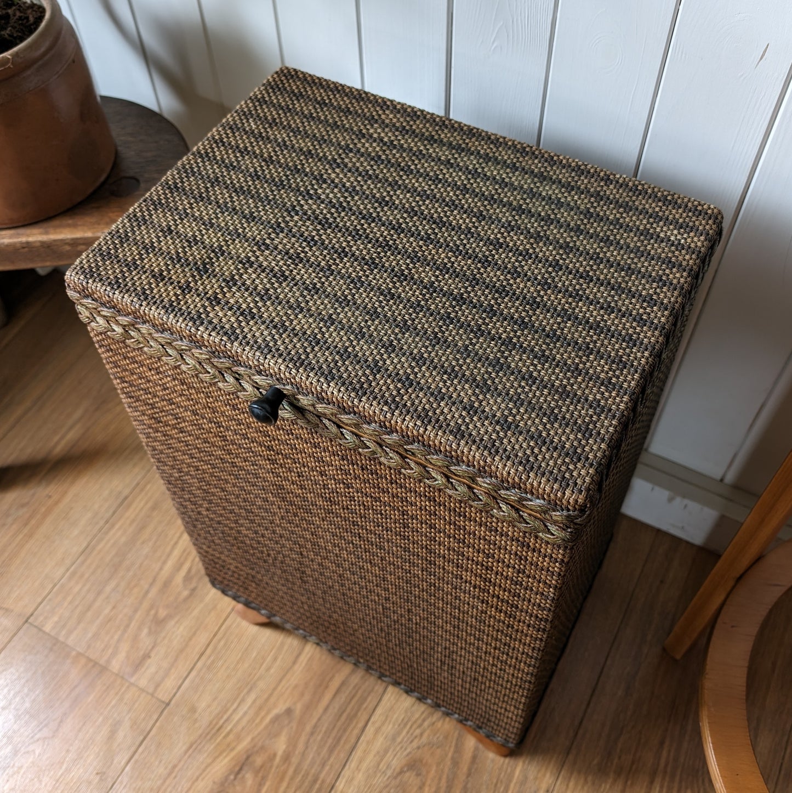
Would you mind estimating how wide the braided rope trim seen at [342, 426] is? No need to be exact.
2cm
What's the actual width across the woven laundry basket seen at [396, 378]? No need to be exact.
47cm
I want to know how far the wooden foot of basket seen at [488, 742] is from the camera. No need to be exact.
121cm
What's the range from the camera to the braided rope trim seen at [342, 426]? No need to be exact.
90cm
